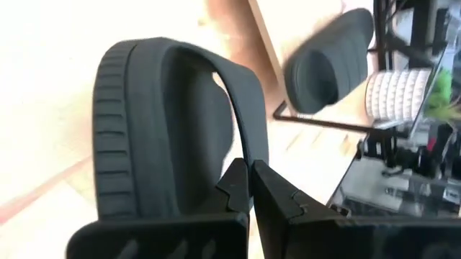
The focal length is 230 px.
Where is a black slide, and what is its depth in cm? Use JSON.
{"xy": [325, 68], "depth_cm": 29.0}
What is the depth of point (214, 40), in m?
0.28
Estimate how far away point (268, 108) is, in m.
0.36
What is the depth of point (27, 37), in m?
0.17
